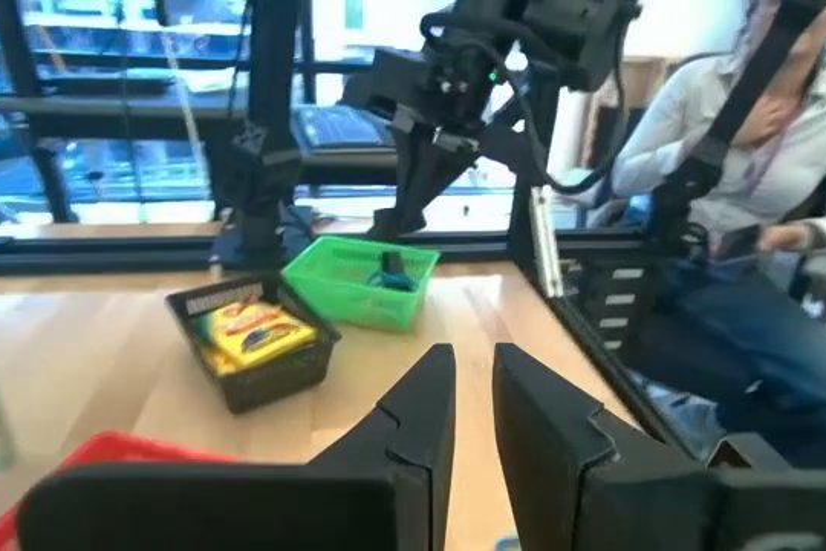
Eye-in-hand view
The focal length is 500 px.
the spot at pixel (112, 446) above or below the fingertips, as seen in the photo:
Below
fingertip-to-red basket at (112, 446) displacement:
Left by 21.1cm, down by 15.1cm and forward by 16.1cm
